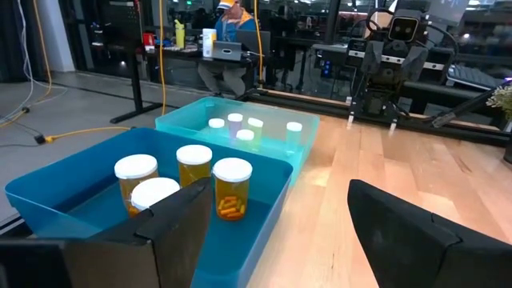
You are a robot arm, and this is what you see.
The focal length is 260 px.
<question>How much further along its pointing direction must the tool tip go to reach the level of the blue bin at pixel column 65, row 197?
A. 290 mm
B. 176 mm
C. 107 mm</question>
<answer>B. 176 mm</answer>
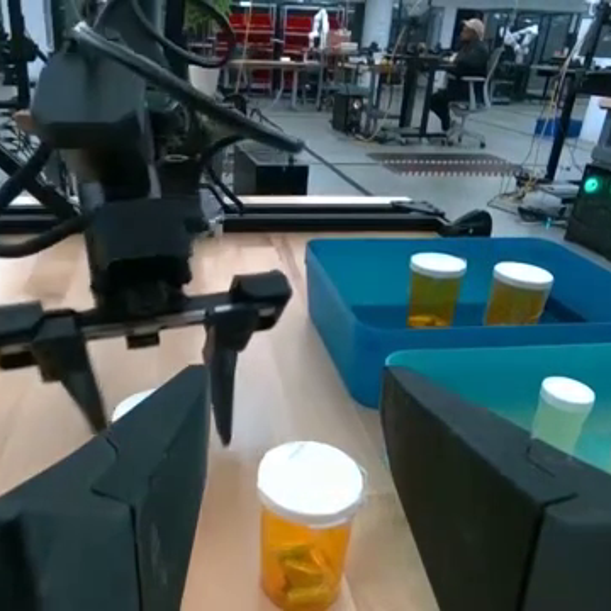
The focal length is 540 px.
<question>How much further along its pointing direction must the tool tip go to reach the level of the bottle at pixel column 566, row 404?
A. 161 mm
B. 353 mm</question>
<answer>A. 161 mm</answer>
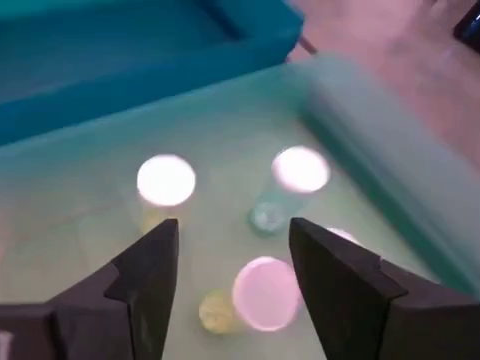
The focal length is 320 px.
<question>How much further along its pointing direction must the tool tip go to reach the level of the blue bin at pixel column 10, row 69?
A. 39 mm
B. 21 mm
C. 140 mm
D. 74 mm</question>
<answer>C. 140 mm</answer>
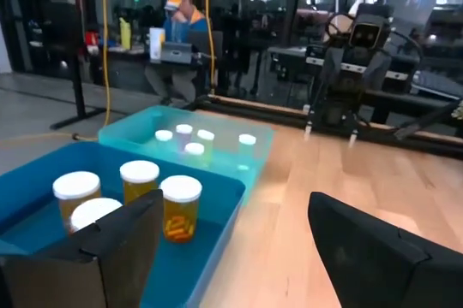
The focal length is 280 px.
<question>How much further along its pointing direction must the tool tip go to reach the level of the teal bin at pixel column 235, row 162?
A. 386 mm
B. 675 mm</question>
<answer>A. 386 mm</answer>
